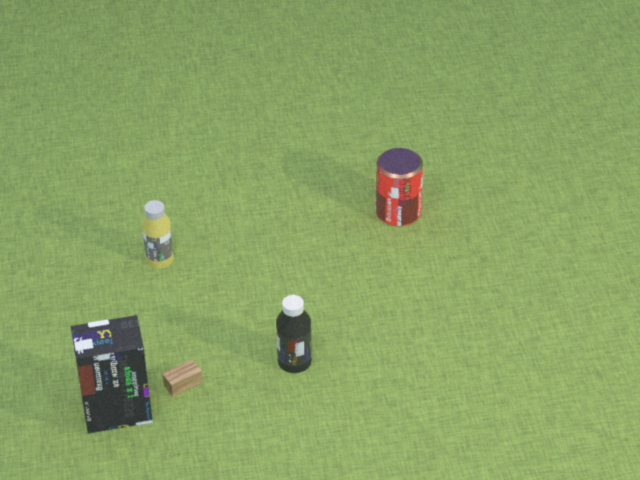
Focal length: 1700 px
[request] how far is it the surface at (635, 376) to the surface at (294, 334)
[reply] 51cm.
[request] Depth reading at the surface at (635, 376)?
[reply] 250cm.
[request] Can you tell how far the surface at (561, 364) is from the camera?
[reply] 252cm.
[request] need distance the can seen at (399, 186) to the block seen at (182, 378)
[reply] 48cm.
